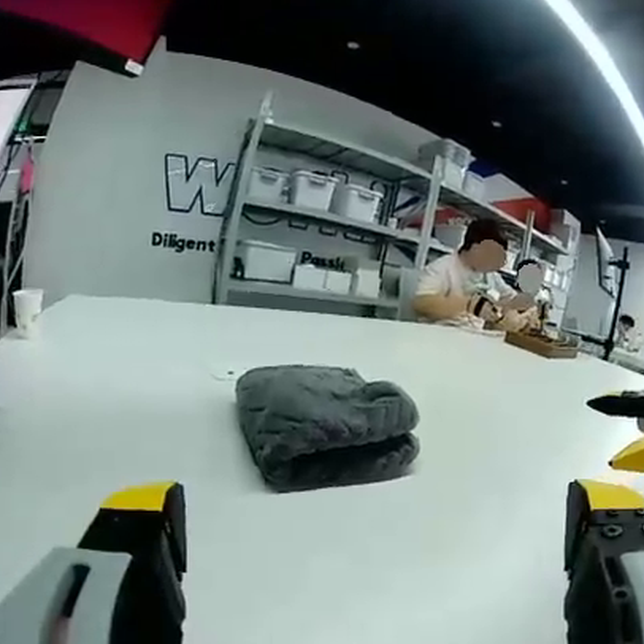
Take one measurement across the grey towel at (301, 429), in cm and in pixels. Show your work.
Physical span: about 17.6 cm
Edge pixels: (241, 429), (411, 429)
Span in pixels = 411 - 241 = 170 px
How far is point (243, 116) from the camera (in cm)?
216.5
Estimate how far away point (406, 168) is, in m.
2.493
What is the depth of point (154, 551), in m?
0.064
